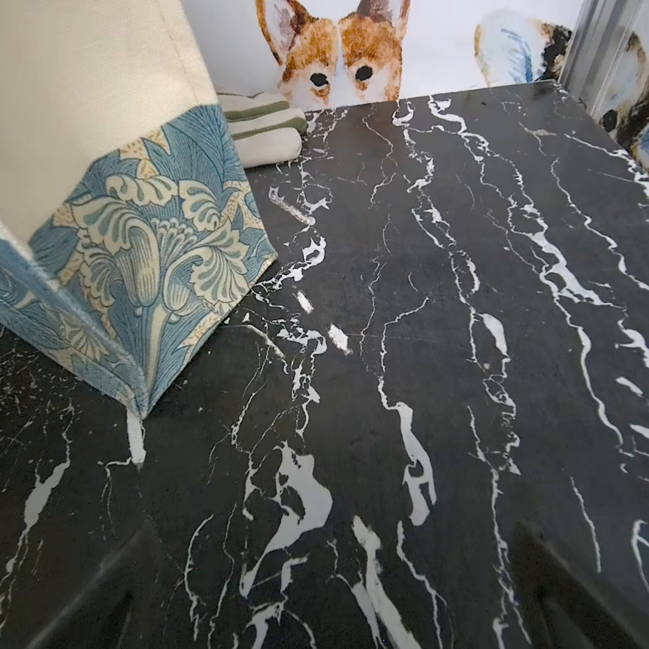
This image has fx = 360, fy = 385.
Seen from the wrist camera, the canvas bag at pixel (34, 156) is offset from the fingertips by 3.9 inches to the left.
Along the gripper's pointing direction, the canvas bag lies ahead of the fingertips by 2.6 inches.
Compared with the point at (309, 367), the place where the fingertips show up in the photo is lower.
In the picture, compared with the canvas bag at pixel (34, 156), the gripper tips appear lower.
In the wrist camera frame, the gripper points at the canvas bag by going up.
